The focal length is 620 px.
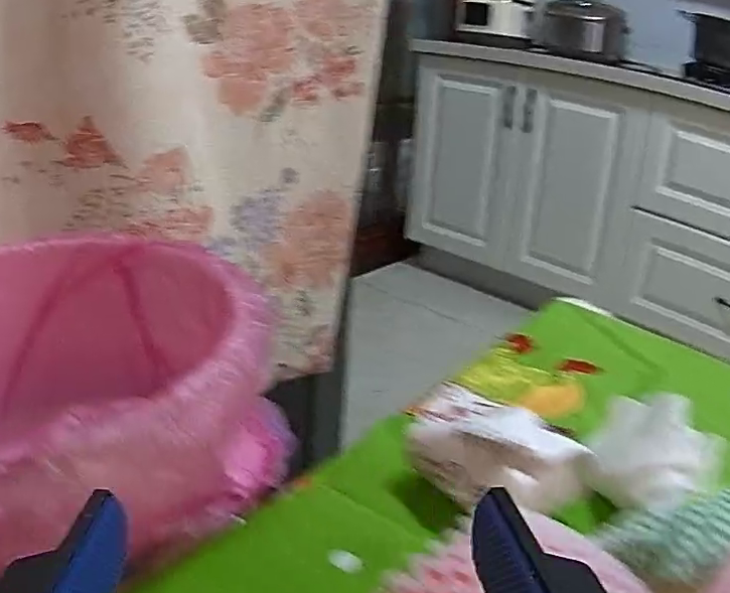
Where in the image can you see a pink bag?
(53, 408)

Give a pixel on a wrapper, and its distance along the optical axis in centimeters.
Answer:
[485, 438], 26.3 centimeters

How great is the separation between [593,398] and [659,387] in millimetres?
60

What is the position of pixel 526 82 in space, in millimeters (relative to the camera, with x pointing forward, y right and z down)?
(1718, 482, -633)

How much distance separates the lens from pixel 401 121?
2263mm

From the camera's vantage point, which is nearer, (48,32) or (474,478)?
(474,478)

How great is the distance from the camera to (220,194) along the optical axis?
1.847ft

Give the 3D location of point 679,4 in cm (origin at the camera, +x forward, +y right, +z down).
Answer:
(177.0, 109.5, -101.0)

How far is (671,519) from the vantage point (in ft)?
0.724

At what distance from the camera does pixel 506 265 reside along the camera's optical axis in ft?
6.396

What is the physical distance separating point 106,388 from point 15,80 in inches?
9.74

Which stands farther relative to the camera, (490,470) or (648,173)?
(648,173)

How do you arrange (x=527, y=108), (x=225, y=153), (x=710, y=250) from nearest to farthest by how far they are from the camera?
1. (x=225, y=153)
2. (x=710, y=250)
3. (x=527, y=108)

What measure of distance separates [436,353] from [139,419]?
1509 millimetres

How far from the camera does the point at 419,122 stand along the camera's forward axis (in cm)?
200.5

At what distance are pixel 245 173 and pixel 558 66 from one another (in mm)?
1352

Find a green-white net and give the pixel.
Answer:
(696, 527)

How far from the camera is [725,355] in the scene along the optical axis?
151.4cm

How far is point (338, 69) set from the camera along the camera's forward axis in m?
0.641

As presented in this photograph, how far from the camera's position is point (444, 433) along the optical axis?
0.900 feet
